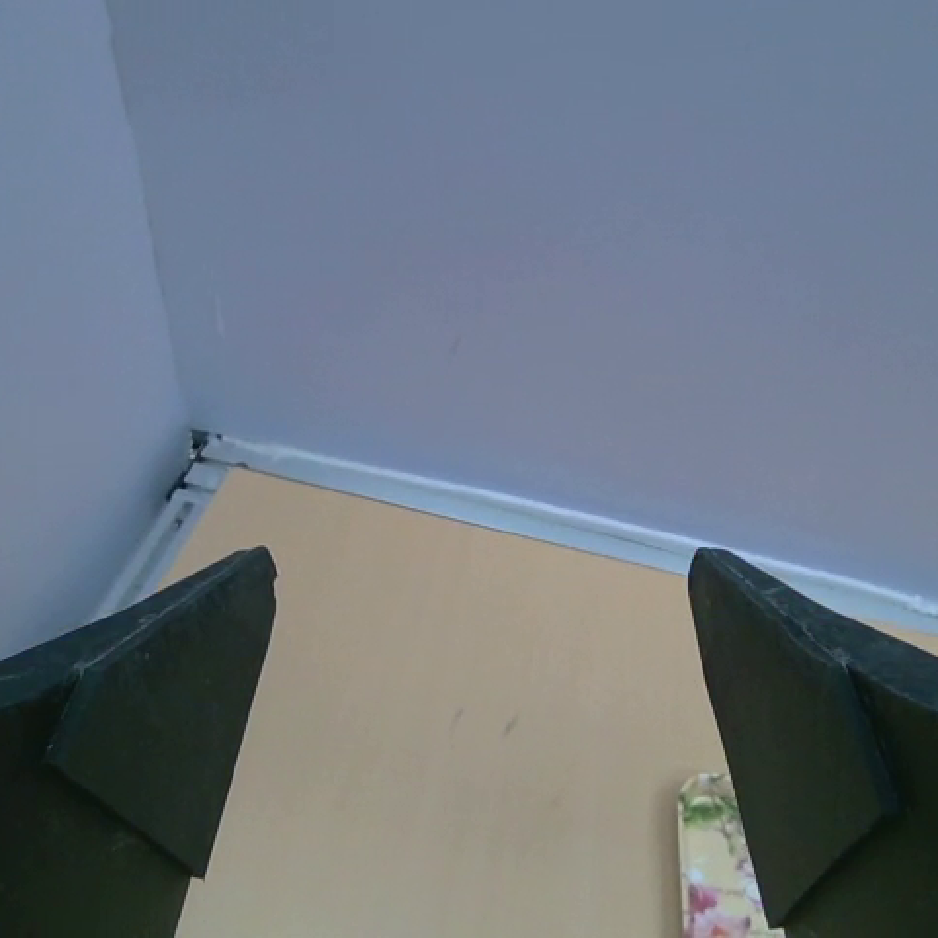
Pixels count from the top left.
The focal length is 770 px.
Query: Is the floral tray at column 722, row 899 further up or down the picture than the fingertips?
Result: down
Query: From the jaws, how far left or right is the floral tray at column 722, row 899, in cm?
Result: 12.6 right
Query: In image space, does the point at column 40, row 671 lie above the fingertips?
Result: no
